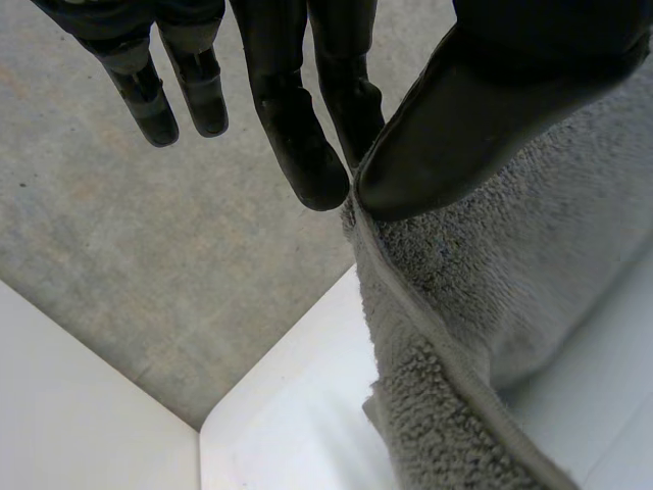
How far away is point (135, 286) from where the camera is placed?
2.150ft

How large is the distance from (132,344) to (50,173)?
0.973 feet

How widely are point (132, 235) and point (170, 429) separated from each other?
0.32m

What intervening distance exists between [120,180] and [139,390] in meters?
0.34

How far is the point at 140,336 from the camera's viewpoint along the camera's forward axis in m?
0.67

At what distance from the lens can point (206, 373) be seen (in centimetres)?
71.1

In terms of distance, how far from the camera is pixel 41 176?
23.41 inches

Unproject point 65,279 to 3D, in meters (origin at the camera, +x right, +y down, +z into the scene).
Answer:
(-0.410, 0.048, 0.622)

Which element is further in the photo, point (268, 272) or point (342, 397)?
point (268, 272)

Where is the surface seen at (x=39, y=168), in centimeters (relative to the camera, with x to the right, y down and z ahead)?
(-43.1, -11.9, 59.3)

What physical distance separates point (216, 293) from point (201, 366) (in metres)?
0.13

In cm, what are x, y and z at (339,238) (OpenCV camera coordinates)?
(2.2, -1.9, 75.9)

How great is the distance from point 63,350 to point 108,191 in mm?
246

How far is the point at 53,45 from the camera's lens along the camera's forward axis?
0.58m

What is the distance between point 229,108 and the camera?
0.67 metres

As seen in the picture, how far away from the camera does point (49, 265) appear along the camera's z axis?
61.2cm

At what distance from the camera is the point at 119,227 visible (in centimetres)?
63.6

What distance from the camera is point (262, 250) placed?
0.72 meters

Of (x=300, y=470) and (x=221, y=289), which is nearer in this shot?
(x=300, y=470)

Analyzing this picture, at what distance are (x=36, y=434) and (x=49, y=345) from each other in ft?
0.57

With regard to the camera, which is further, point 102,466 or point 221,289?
point 221,289
